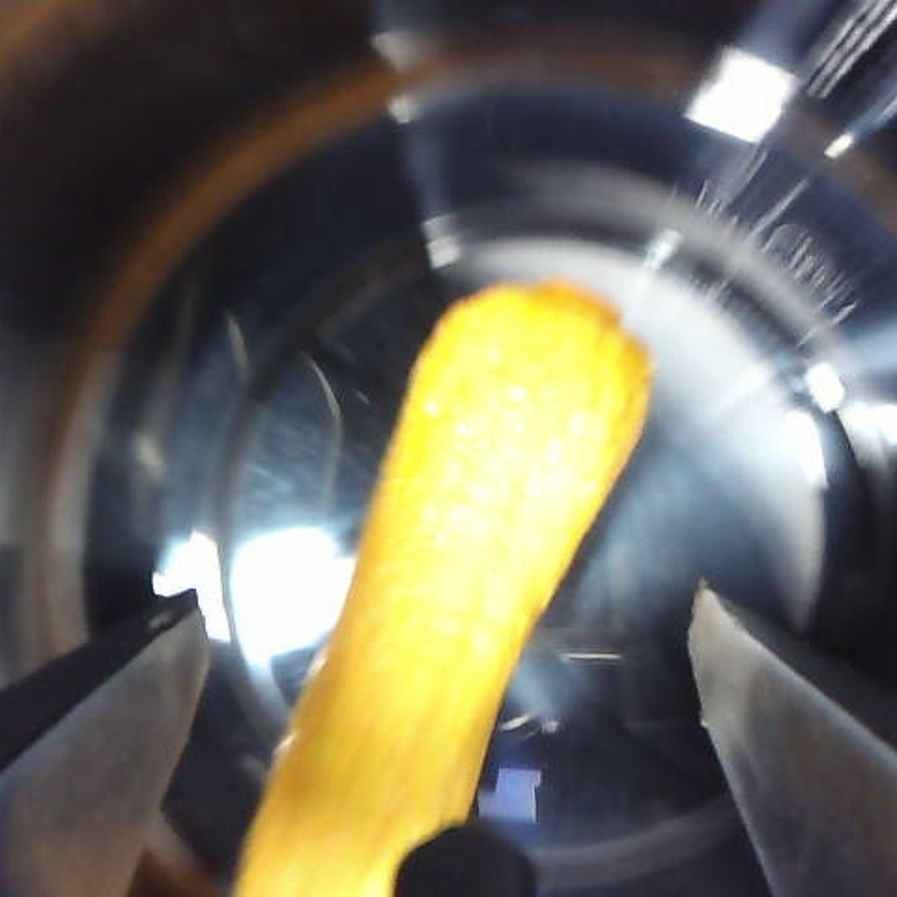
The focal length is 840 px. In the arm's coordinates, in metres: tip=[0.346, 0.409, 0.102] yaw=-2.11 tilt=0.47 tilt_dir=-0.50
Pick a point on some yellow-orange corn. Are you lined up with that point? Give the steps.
Yellow-orange corn: at (524, 410)
Where the gripper would land: (449, 608)
Error right in the image ≈ 0.011 m
Error up in the image ≈ 0.031 m
Image right, in the arm's axes = (cos(yaw), sin(yaw)) = (cos(-2.11), sin(-2.11)) = (-0.513, -0.858)
Image up, in the arm's axes = (-sin(yaw), cos(yaw)) = (0.858, -0.513)
Move = error right * image right + error up * image up = 0.011 * (-0.513, -0.858) + 0.031 * (0.858, -0.513) = (0.021, -0.025) m
New position = tip + move = (0.346, 0.409) + (0.021, -0.025) = (0.367, 0.384) m
Distance to move = sqrt(0.021^2 + (-0.025)^2) = 0.033 m
Lined up (within 0.02 m)? 0.033 >= 0.02, so no
